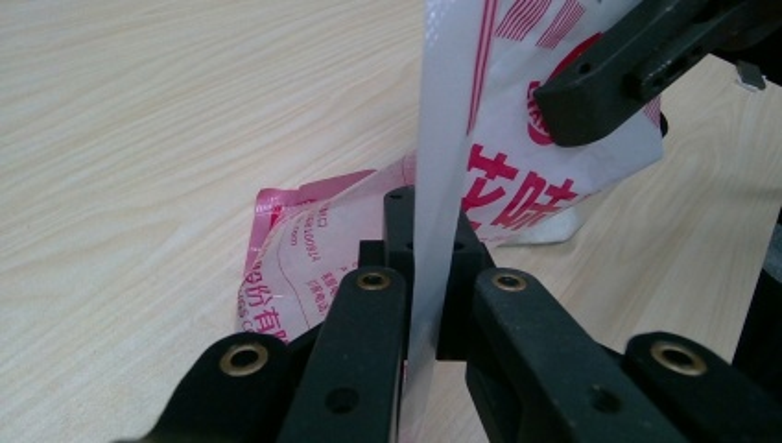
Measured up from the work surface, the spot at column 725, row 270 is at 0 mm.
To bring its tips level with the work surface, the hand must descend 77 mm.
